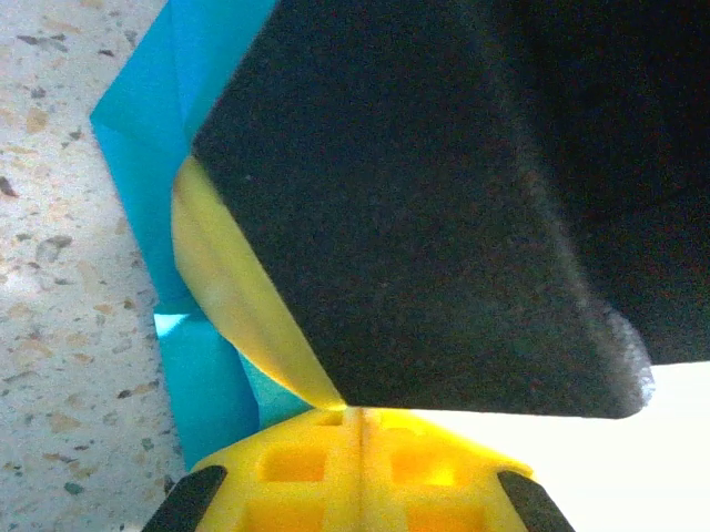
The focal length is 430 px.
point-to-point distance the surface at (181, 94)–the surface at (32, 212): 3.3cm
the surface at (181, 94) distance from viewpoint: 8.2cm
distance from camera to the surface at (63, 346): 7.4cm
